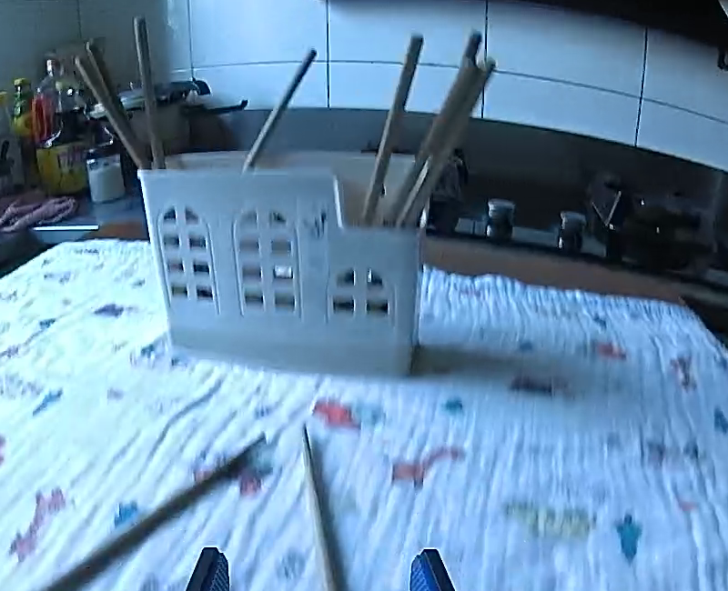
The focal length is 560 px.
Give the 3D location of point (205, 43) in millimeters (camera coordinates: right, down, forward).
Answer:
(-348, -612, 1192)

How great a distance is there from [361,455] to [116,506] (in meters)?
0.139

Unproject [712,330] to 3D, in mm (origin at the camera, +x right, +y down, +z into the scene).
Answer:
(462, 20, 643)

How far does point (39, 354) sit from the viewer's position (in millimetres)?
417

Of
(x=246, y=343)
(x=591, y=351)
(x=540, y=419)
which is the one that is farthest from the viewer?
(x=591, y=351)

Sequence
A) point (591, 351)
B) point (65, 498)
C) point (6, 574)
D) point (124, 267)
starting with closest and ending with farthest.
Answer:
point (6, 574) → point (65, 498) → point (591, 351) → point (124, 267)

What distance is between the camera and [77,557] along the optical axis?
226 mm

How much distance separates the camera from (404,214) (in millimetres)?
341

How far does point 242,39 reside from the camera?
1176mm

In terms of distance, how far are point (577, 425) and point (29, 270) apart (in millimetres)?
624

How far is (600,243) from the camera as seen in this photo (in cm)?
80.1

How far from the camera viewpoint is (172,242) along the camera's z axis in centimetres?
38.1

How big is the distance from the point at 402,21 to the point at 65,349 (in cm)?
97.4

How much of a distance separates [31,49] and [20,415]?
1.142 m

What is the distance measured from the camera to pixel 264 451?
0.305 metres

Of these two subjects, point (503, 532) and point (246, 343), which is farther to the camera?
point (246, 343)

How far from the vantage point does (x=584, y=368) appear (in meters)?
0.414

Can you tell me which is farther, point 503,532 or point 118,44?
point 118,44

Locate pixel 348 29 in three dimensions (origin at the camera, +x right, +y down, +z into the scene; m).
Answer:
(-0.020, -0.582, 1.120)

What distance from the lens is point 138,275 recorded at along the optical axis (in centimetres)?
57.1

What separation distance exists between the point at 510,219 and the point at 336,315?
503 mm

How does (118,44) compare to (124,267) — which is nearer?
(124,267)

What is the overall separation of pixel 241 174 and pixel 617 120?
0.984 meters
